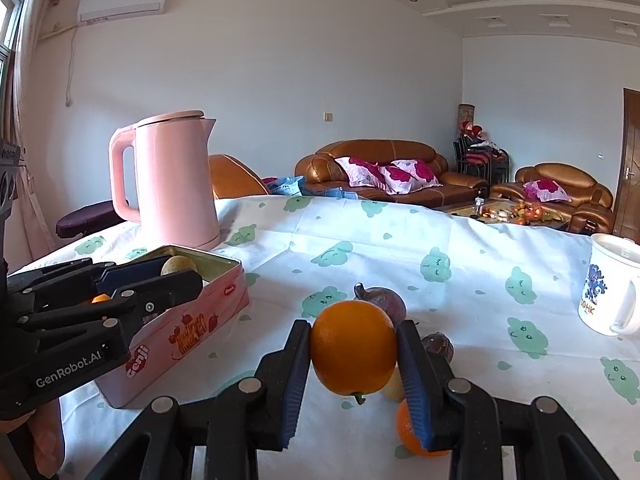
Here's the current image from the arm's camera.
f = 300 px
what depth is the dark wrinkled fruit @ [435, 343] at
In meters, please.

0.212 m

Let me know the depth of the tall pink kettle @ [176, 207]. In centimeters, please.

40.0 cm

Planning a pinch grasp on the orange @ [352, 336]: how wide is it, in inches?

1.4 in

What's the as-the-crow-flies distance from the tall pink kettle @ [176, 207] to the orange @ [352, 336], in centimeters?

41.0 cm

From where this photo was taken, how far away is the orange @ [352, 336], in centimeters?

10.8 cm

